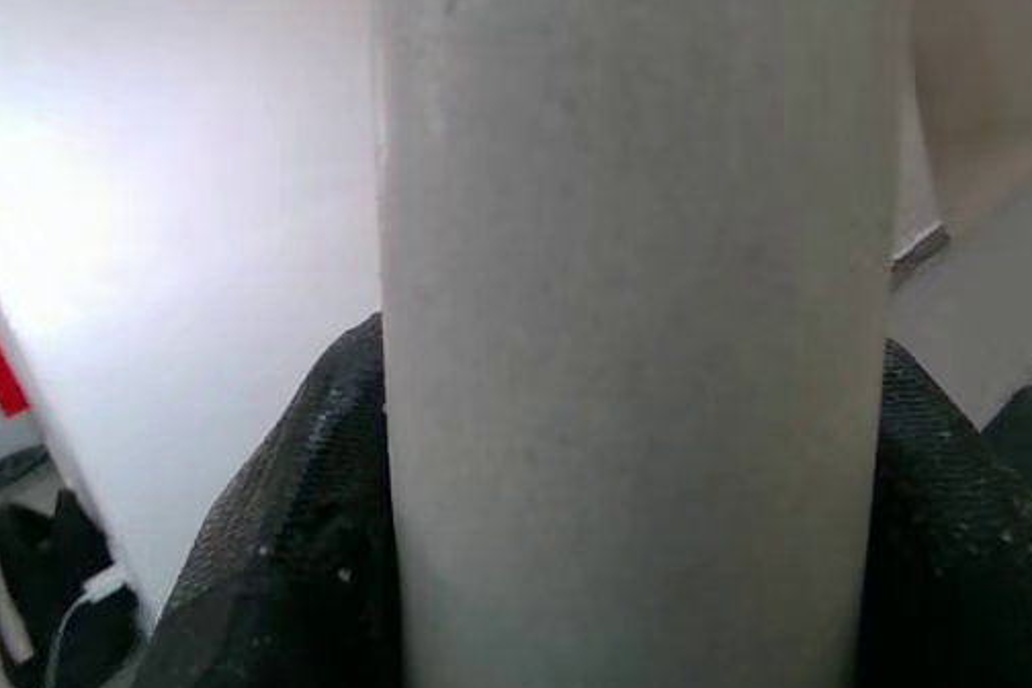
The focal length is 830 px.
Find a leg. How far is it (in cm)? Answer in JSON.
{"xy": [623, 220], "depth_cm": 5.1}
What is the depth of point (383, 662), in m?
0.06
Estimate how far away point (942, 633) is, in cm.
5.6
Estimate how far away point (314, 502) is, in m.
0.06
